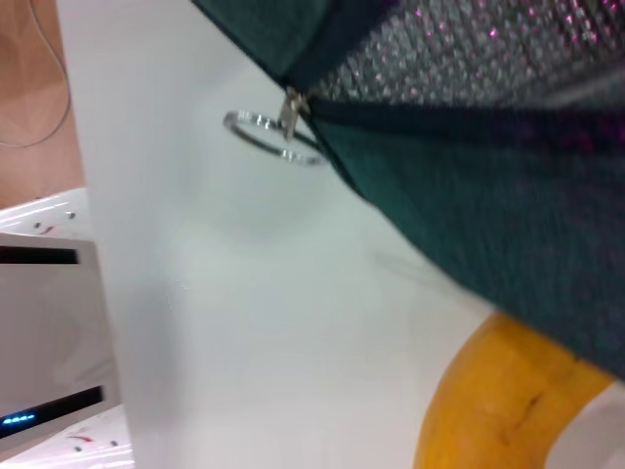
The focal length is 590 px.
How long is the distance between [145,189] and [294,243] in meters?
0.07

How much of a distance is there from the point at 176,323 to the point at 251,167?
75 millimetres

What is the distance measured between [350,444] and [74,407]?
496 mm

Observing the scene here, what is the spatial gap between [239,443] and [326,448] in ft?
0.12

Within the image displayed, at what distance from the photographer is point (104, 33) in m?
0.26

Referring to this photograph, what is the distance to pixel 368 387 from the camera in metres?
0.23

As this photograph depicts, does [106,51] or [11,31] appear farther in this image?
[11,31]

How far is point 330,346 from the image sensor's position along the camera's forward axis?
23.8 cm

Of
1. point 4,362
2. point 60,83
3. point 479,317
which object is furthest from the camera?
point 60,83

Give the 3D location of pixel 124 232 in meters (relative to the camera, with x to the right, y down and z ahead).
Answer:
(-0.085, -0.002, 0.260)

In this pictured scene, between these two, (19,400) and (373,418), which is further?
(19,400)

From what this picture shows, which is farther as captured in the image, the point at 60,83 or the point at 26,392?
the point at 60,83

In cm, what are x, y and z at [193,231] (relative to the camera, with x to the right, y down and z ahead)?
(-5.3, -0.2, 25.2)

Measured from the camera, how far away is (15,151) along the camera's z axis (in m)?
1.17

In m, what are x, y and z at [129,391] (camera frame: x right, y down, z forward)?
(-0.083, 0.068, 0.261)

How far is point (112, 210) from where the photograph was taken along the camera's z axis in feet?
0.86

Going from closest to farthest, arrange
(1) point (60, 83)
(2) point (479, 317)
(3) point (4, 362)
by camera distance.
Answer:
1. (2) point (479, 317)
2. (3) point (4, 362)
3. (1) point (60, 83)

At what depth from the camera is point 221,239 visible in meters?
0.25

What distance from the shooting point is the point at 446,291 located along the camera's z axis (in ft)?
0.75

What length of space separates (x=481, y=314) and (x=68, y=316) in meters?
0.55

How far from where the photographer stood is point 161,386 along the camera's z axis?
25.6 centimetres

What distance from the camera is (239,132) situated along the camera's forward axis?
9.73 inches

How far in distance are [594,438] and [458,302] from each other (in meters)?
0.07
